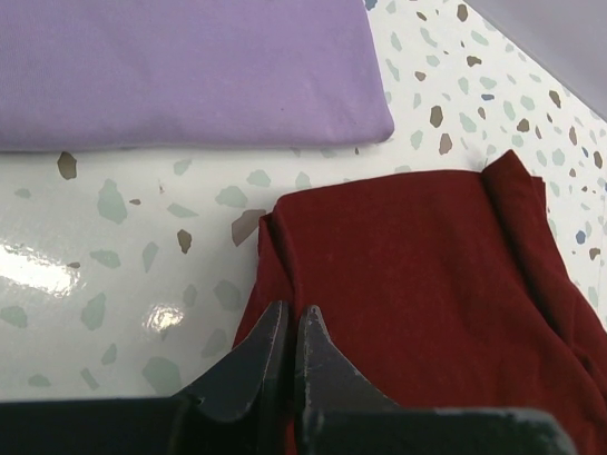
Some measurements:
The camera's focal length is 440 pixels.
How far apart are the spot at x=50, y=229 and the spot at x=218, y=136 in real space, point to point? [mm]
Taking depth into account, the spot at x=50, y=229 and the spot at x=218, y=136 are 91 mm apart.
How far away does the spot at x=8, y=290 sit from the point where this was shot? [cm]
From where the picture was taken, the spot at x=8, y=290 is about 19.0 cm away.
